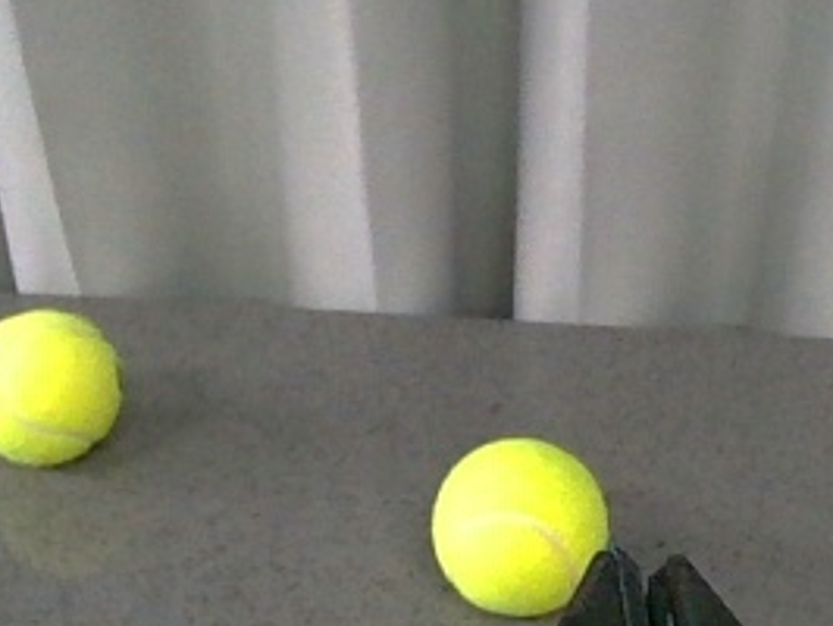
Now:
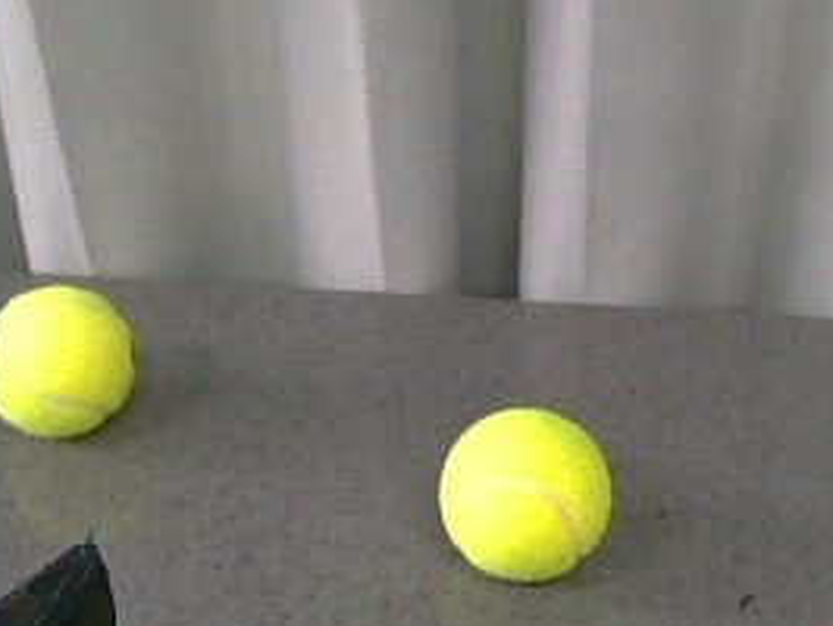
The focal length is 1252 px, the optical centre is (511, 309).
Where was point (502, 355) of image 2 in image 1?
[497, 378]
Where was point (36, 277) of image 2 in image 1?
[22, 297]
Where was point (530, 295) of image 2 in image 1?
[525, 315]
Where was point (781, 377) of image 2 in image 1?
[780, 399]
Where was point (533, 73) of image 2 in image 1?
[528, 90]
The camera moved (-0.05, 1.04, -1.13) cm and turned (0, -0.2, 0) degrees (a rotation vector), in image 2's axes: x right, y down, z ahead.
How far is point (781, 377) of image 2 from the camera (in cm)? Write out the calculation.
In image 1: (780, 399)
Lens distortion: small
Corrected for the turn = (780, 399) rotated by (0, 0.2, 0) degrees = (785, 399)
Shift in y = 399 − 377 = 22 px
Pixels from centre = 399 − 309 = 90 px
Depth = (focal length × move down − pixels from centre × move ahead) / shift = (1252 × 1.04 − 90 × (-1.13)) / 22 = (1302.08 − (-101.7)) / 22 = 1403.78 / 22 = 63.8 cm
